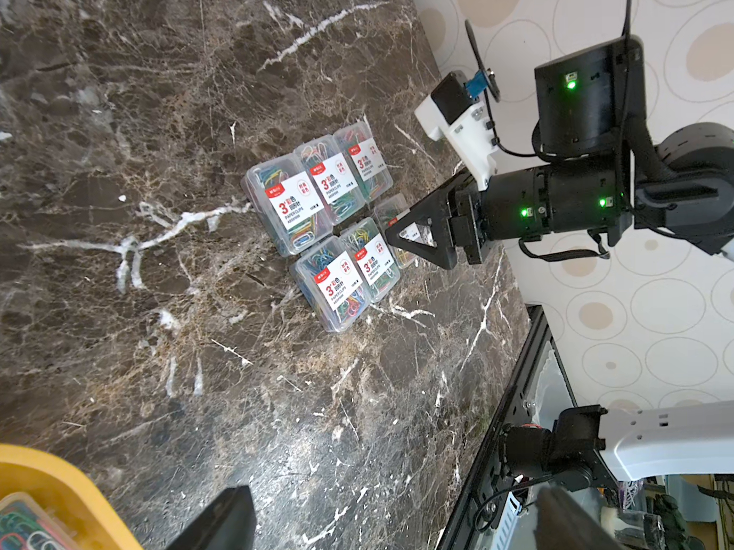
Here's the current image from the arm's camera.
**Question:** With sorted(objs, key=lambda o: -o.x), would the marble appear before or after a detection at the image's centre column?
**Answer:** after

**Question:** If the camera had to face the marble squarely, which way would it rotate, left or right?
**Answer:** left

